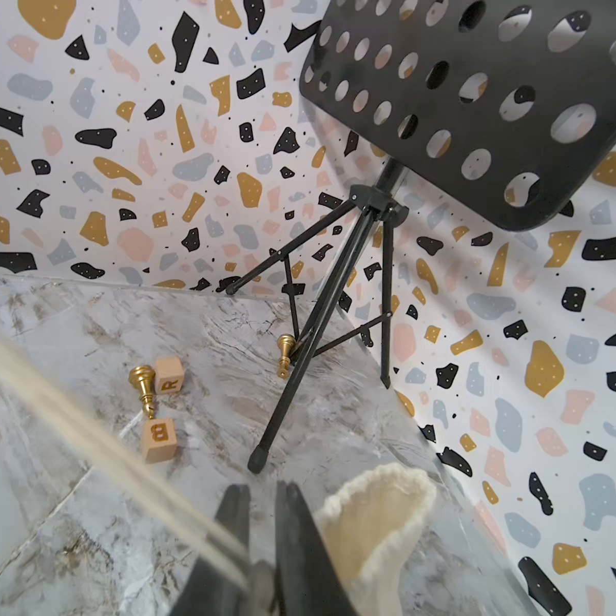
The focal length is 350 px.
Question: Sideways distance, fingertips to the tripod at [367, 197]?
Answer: right by 0.115m

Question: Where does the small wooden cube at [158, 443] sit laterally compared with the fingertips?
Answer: left by 0.108m

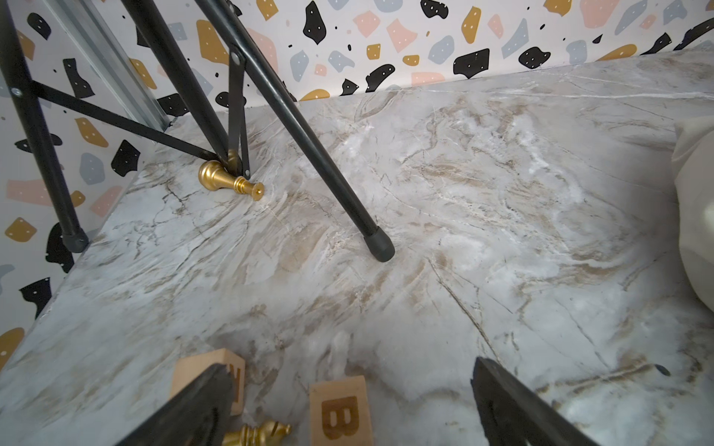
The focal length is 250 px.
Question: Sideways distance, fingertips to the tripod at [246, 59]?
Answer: left by 0.057m

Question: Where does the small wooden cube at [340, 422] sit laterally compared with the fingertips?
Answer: left by 0.006m

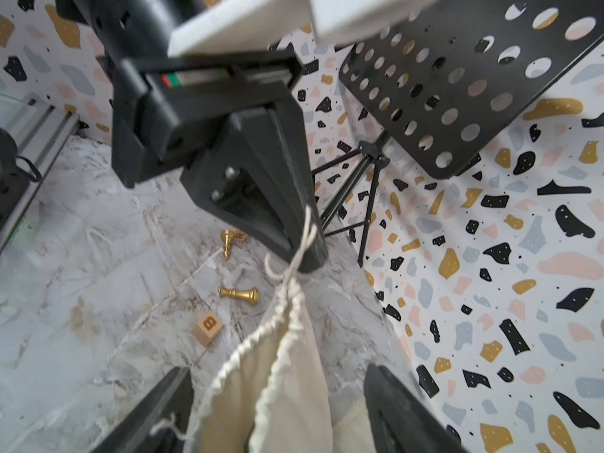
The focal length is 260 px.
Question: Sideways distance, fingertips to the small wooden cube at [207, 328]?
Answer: left by 0.108m

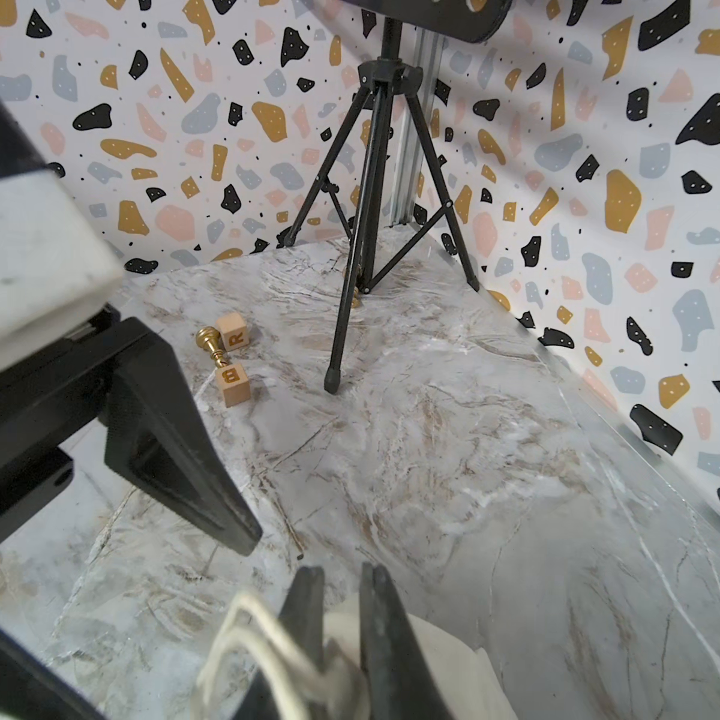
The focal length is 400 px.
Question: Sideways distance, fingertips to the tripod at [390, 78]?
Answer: right by 0.044m

